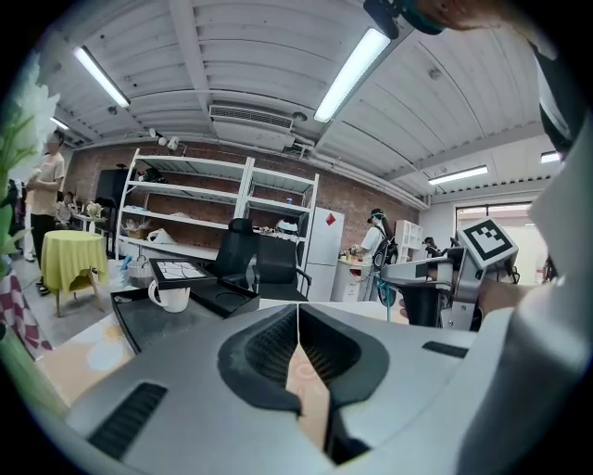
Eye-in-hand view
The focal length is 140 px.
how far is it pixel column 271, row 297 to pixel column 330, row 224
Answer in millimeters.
1366 millimeters

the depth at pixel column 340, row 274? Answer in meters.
2.416 meters

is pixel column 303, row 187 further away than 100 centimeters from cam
yes

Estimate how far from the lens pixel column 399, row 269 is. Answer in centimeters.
17.0 centimeters

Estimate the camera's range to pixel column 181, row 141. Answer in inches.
78.0 inches

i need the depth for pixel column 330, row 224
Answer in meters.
2.085 meters

